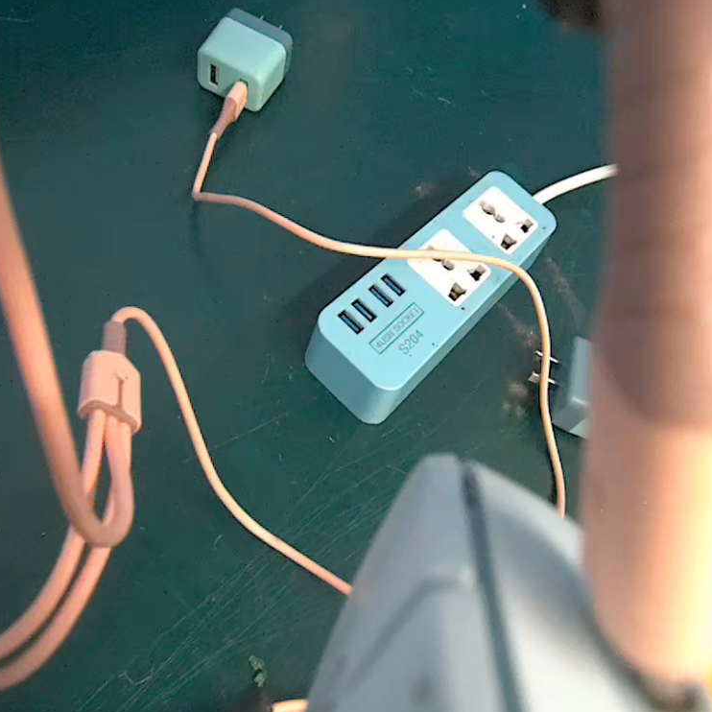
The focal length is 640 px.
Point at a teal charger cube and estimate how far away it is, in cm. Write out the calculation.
Pixel: (242, 63)
Opposite edges: (226, 95), (262, 19)
Size in the image = √((262 − 226)² + (95 − 19)²) = 84 px
Real size ≈ 4.6 cm
Distance from the camera = focal length × real size / size in the image = 640 × 4.6 / 84 = 35.0 cm
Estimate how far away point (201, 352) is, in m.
0.290
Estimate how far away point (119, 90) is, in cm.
35.4
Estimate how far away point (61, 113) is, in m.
0.336
